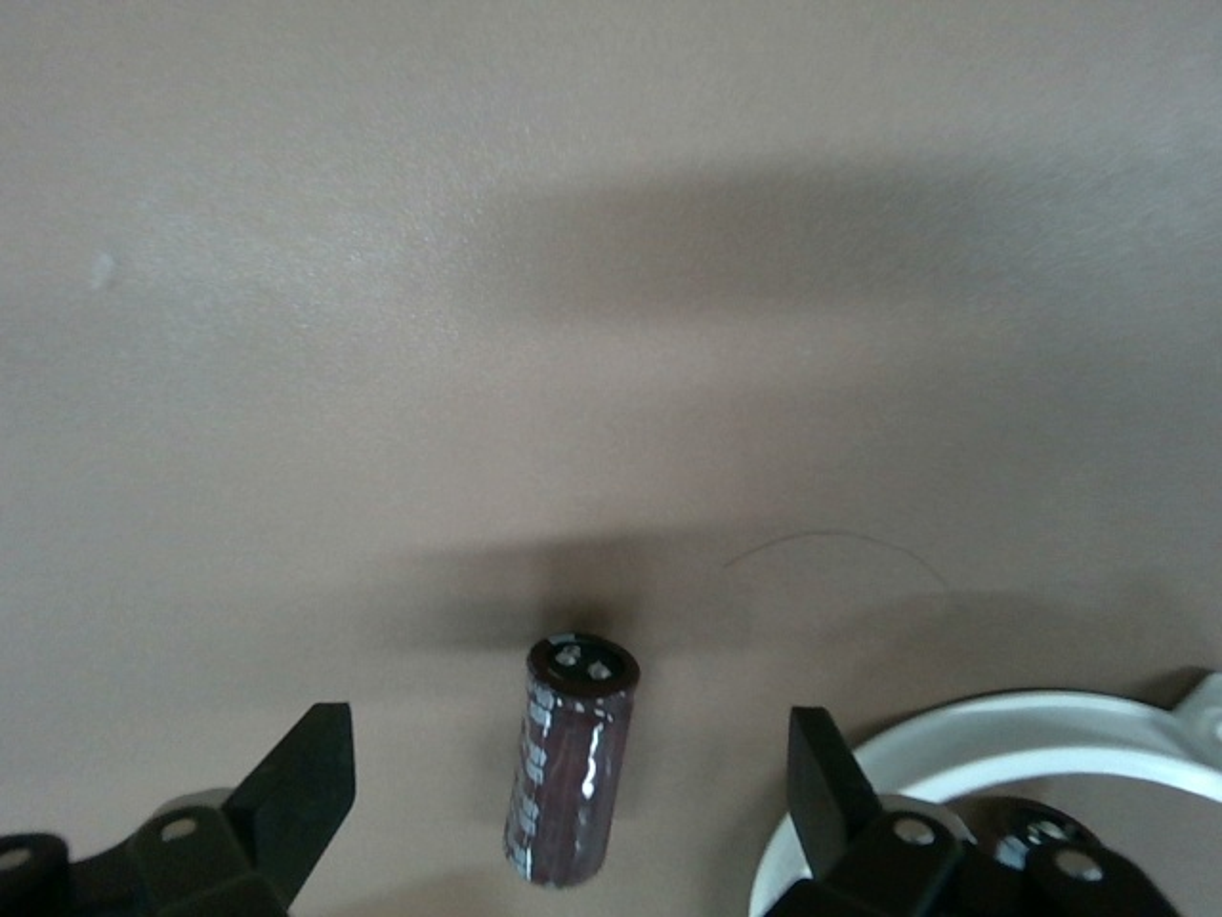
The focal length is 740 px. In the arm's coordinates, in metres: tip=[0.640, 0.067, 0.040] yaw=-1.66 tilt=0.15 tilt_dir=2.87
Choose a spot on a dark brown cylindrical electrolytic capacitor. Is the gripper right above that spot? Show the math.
Dark brown cylindrical electrolytic capacitor: at (583, 677)
Where the gripper would land: (576, 703)
Error right in the picture: about 0.001 m
Error up in the picture: about 0.003 m
Picture right, in the arm's axes = (cos(yaw), sin(yaw)) = (cos(-1.66), sin(-1.66)) = (-0.089, -0.996)
Picture up, in the arm's axes = (-sin(yaw), cos(yaw)) = (0.996, -0.089)
Move = error right * picture right + error up * picture up = 0.001 * (-0.089, -0.996) + 0.003 * (0.996, -0.089) = (0.003, -0.001) m
Target = tip + move = (0.640, 0.067) + (0.003, -0.001) = (0.643, 0.066) m
Distance to move = sqrt(0.003^2 + (-0.001)^2) = 0.003 m
Lined up (within 0.02 m)? 0.003 < 0.02, so yes
